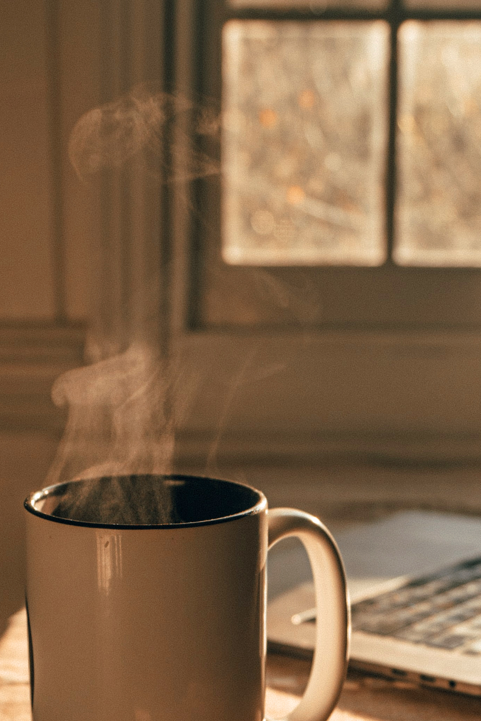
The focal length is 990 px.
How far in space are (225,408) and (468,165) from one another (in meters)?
0.52

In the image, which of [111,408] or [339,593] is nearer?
[339,593]

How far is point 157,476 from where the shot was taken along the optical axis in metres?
0.54

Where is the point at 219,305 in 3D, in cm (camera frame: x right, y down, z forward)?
(-3, -8, 150)

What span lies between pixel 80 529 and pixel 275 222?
1.11 m

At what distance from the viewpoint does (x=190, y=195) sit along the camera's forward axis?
146 centimetres

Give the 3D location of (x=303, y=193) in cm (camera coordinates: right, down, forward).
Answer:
(10, -26, 150)

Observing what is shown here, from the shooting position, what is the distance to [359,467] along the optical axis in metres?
1.29

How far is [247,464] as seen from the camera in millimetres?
1339

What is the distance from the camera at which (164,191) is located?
1418 millimetres

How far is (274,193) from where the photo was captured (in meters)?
1.51

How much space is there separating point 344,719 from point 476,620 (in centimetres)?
16

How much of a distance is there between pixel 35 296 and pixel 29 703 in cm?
90

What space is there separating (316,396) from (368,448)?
11cm

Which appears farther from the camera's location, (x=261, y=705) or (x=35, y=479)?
(x=35, y=479)

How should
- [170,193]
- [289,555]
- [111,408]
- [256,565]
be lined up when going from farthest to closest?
[170,193], [111,408], [289,555], [256,565]

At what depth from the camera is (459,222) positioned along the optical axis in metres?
1.50

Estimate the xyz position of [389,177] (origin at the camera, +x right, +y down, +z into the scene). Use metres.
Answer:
(0.23, -0.28, 1.48)

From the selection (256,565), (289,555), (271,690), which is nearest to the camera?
(256,565)

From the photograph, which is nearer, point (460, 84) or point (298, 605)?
point (298, 605)

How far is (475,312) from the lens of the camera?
1.47m

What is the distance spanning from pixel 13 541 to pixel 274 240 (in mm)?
598

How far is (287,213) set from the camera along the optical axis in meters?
1.51
